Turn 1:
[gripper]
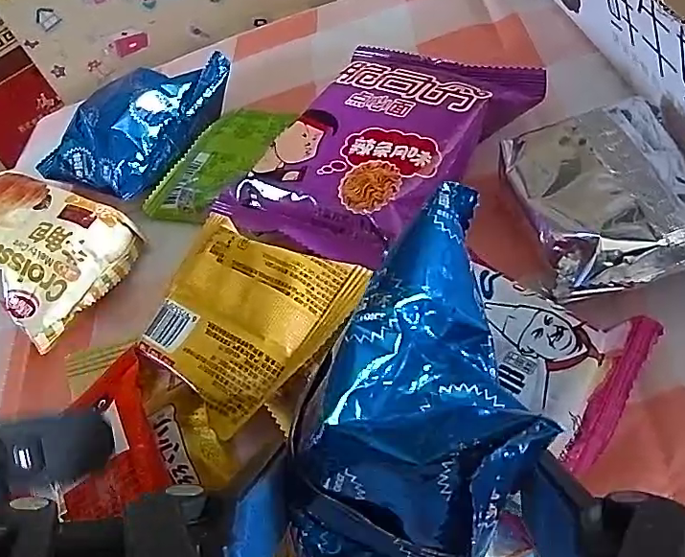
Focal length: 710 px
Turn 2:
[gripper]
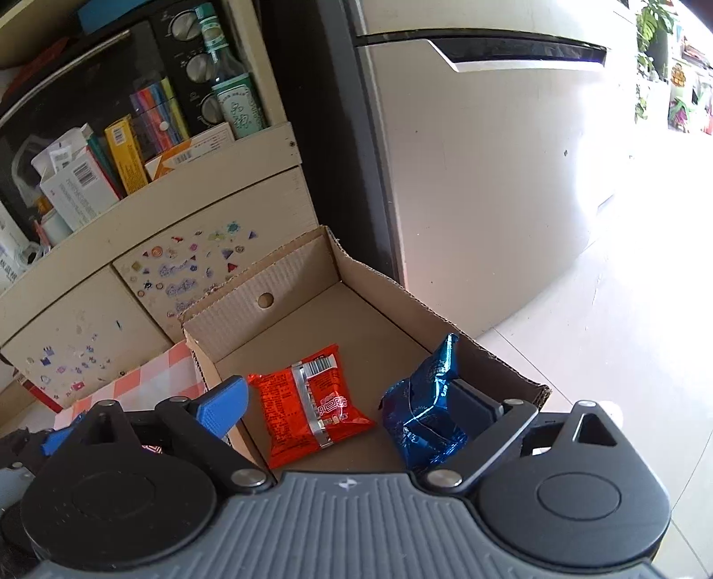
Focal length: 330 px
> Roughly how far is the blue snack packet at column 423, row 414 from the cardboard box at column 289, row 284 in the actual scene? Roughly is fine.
Best guess: 228 mm.
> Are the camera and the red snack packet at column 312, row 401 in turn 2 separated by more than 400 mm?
No
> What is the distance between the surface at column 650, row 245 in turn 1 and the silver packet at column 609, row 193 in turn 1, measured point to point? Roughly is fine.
Somewhere around 27 mm.
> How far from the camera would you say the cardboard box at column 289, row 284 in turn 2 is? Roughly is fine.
Depth: 371 mm.
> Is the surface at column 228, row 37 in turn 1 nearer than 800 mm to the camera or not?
Yes
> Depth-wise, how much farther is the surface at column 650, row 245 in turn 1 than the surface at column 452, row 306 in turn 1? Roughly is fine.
Around 57 mm deeper.
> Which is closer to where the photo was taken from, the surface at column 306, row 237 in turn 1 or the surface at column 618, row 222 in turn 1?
The closer one is the surface at column 618, row 222 in turn 1.
